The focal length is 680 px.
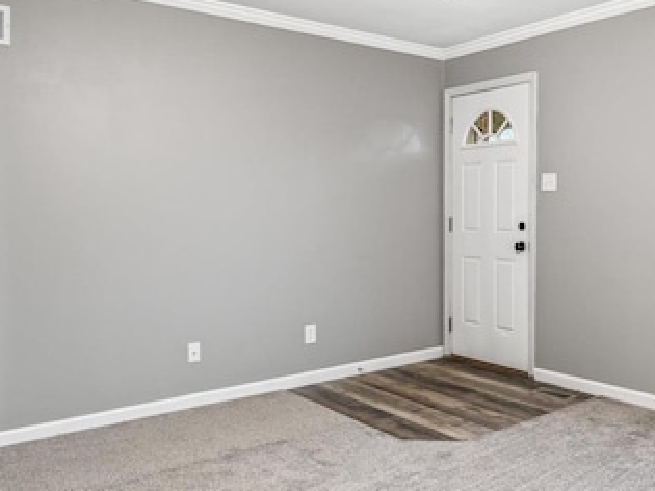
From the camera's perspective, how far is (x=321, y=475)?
323 centimetres

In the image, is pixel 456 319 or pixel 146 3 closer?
pixel 146 3

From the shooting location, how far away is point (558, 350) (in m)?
4.49

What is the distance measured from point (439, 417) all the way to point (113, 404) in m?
1.88

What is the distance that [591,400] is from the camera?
4095 millimetres

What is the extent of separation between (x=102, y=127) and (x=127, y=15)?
68 centimetres

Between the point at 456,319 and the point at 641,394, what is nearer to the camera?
the point at 641,394

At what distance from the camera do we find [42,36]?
12.9 feet

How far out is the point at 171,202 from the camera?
436 centimetres

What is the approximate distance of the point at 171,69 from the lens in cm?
431

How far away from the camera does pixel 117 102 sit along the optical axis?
4162 mm

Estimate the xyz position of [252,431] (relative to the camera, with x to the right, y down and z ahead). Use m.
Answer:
(-0.38, 1.02, 3.92)

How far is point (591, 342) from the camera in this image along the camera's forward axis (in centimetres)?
425

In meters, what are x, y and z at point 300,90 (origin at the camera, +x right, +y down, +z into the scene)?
(-0.17, -1.08, 4.77)

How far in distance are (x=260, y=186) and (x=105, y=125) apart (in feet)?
3.30

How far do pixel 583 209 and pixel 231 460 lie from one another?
8.58 feet

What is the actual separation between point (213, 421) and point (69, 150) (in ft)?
5.64

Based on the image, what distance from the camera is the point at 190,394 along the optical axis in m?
4.47

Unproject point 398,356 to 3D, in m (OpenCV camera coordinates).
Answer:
(0.56, 0.86, 5.26)

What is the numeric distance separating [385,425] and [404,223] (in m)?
1.86
